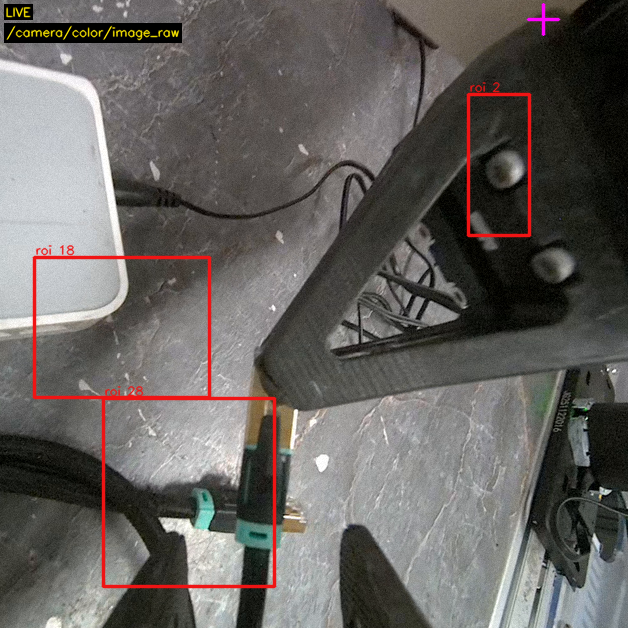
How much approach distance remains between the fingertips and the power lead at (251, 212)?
12 centimetres.
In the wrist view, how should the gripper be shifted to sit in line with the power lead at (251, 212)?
Left: 0 centimetres and up: 4 centimetres.
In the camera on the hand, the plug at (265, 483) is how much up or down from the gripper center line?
Up: 1 centimetre.
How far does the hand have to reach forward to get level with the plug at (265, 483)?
1 centimetre.
